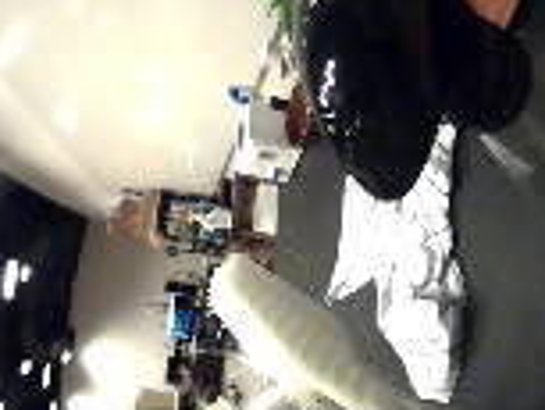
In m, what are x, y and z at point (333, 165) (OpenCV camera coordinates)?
(0.148, -0.090, 0.660)

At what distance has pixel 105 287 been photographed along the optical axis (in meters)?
5.315

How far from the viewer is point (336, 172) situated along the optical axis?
2.103 ft

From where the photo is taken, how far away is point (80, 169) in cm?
193.9

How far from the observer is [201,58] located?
840mm

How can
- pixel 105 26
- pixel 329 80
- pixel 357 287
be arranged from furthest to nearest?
pixel 105 26 > pixel 357 287 > pixel 329 80

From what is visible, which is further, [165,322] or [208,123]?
[165,322]

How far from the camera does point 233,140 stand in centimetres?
145.0

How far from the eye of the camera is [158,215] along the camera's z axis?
252.5 cm

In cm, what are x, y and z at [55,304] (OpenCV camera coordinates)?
(-427.6, 237.8, 449.9)

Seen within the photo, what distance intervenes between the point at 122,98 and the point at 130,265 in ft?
17.832

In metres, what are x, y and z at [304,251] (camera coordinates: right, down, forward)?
(0.090, 0.130, 0.782)

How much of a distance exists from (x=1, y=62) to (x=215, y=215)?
1.474 meters

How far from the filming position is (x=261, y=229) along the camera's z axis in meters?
1.546

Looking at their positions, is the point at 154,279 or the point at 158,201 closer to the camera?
the point at 158,201

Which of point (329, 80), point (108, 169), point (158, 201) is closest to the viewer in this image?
point (329, 80)

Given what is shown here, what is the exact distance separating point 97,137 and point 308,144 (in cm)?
140.5

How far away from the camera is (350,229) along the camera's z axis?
20.77 inches

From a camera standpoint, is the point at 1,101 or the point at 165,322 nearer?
the point at 1,101

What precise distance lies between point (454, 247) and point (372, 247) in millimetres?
161

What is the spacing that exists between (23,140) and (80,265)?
463.3 centimetres

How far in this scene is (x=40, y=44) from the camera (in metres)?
0.675

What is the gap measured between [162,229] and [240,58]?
214.1 cm
